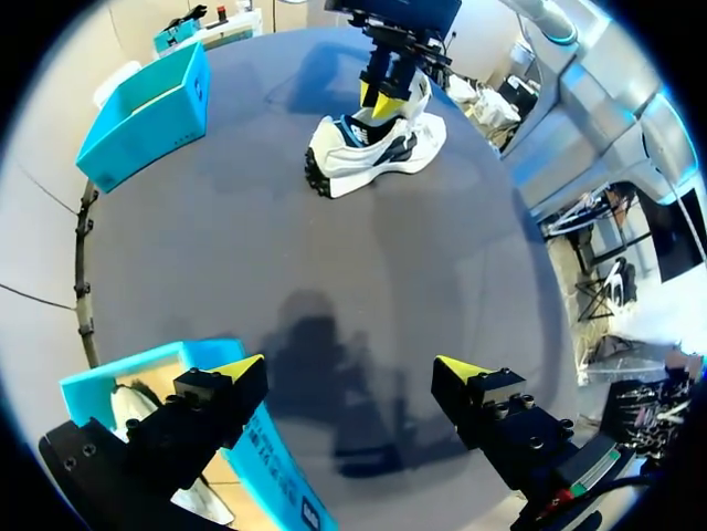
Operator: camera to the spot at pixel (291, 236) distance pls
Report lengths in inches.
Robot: Maybe 12.9 in.
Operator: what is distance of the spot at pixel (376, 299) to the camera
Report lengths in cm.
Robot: 32.3 cm, roughly.
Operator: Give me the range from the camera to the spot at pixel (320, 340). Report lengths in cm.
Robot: It's about 29.9 cm away.
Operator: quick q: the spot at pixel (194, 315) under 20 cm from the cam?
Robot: Nope
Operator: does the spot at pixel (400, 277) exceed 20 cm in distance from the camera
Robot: Yep
